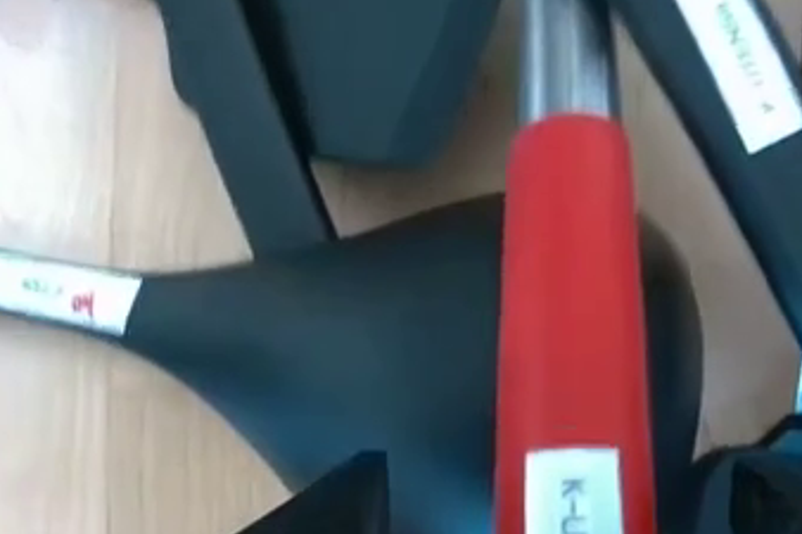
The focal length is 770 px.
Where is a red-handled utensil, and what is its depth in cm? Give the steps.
Pixel: (561, 364)
Edge pixels: (499, 363), (646, 363)
Size in pixels = 646 − 499 = 147 px
Real size ≈ 2.1 cm
Distance = focal length × real size / size in pixels = 770 × 2.1 / 147 = 11.0 cm
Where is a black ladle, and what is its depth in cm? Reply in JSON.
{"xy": [385, 319], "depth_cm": 13.8}
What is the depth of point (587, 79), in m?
0.132
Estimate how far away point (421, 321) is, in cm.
13.6
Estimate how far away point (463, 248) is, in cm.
14.3
